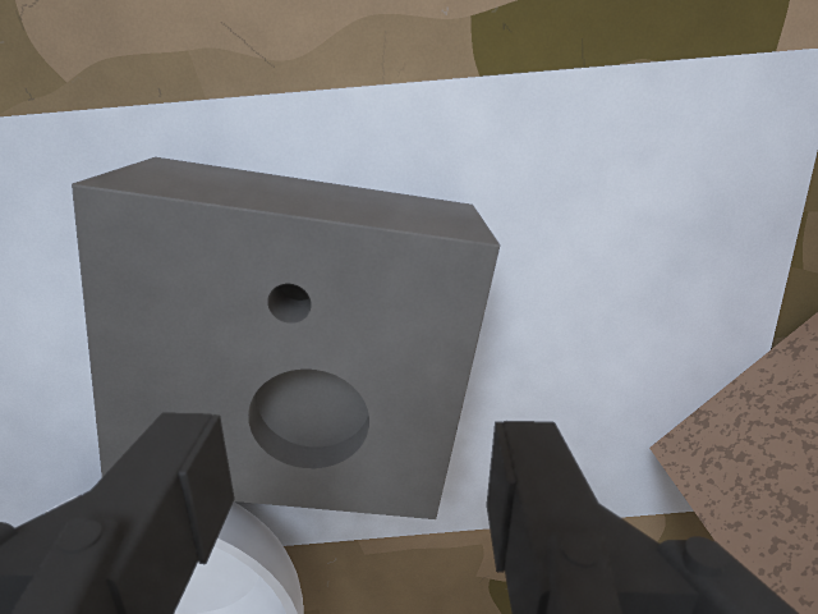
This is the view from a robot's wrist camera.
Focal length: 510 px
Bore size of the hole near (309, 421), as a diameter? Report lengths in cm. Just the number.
4
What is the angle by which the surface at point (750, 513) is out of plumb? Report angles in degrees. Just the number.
0
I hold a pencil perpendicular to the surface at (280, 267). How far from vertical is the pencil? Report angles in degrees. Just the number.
0
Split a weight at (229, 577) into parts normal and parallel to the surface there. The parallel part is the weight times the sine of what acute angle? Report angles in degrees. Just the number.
0
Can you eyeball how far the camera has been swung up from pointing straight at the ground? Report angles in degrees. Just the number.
24
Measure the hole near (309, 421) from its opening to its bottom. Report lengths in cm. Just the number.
1
